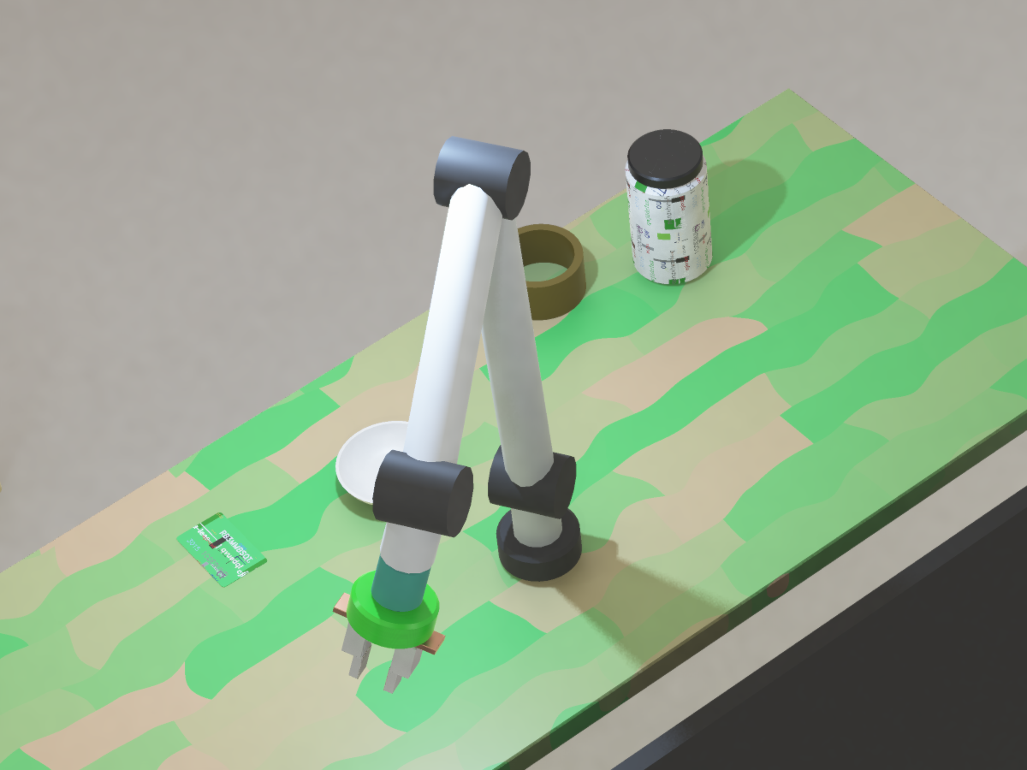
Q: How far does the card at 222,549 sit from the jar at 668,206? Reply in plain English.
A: Roughly 58cm in a straight line.
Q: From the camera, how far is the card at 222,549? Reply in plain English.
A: The depth is 409cm.
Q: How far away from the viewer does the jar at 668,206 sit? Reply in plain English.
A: The jar at 668,206 sits about 420cm away.
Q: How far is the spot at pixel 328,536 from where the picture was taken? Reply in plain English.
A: About 409cm from the camera.
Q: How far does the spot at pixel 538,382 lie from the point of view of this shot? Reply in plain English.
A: About 385cm.
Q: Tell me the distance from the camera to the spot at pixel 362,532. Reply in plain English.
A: Roughly 409cm from the viewpoint.
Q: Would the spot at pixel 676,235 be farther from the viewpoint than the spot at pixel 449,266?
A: Yep.
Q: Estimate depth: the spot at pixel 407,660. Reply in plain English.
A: I'd say 361cm.
